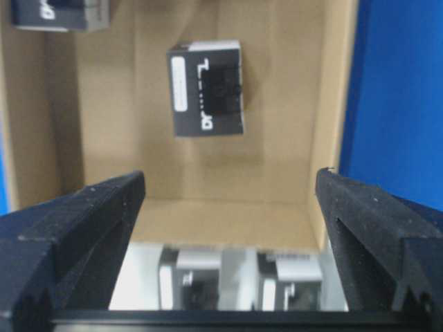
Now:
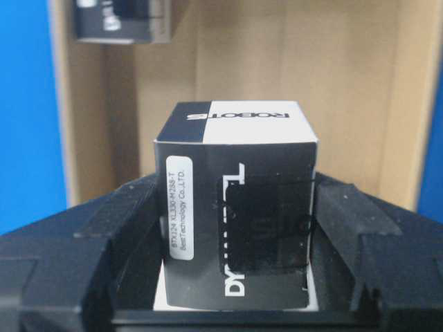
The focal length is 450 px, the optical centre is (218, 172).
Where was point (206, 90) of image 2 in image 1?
[145, 71]
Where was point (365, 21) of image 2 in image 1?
[292, 11]
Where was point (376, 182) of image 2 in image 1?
[304, 159]
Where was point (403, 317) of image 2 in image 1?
on the gripper
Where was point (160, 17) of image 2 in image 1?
[96, 6]
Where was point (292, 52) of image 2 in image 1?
[225, 39]
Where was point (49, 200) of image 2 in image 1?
out of view
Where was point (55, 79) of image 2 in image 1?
out of view
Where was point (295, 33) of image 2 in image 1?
[228, 21]
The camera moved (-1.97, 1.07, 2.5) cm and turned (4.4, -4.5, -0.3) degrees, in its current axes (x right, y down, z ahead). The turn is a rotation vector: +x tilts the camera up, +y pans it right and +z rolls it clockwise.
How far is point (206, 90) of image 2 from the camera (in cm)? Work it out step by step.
Match in image 1: (145, 71)
Lens distortion: small
Without the rotation = (145, 71) rotated by (-4.4, 4.5, 0.3) degrees = (182, 107)
Shift in x = 182 − 206 = -24 px
Pixels from centre = 182 − 218 = -36 px
Depth = (focal length × move right − pixels from centre × move ahead) / shift = (450 × (-1.97) − (-36) × 2.5) / (-24) = (-886.5 − (-90)) / (-24) = -796.5 / (-24) = 33.2 cm
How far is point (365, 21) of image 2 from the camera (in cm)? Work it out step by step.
Match in image 1: (292, 11)
Lens distortion: small
Without the rotation = (292, 11) rotated by (-4.4, 4.5, 0.3) degrees = (327, 47)
Shift in x = 327 − 365 = -38 px
Pixels from centre = 327 − 218 = 109 px
Depth = (focal length × move right − pixels from centre × move ahead) / shift = (450 × (-1.97) − 109 × 2.5) / (-38) = (-886.5 − 272.5) / (-38) = -1159 / (-38) = 30.5 cm
